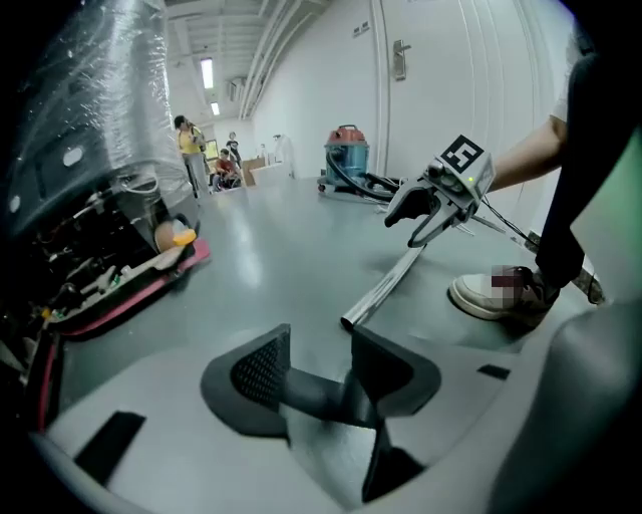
Q1. Taking 500 cm as the threshold, is point 268,153 beyond it from the camera?
(A) No (B) Yes
A1. A

Q2. How far away from the viewer does point 323,369 sit?
(A) 31.2 cm (B) 18.6 cm
A2. B

Q3. Quick one: depth of point 274,280?
(A) 34.1 cm (B) 67.0 cm
A3. A

Q4. What's nearer the camera in this picture, point 455,260 or point 347,193?
(A) point 347,193 (B) point 455,260
A4. B

Q5. depth from camera for point 324,268
(A) 17.4 cm (B) 37.1 cm
A5. B

Q6. Tell me the distance from the viewpoint to point 298,175.
(A) 133.8 cm (B) 255.2 cm
A6. B

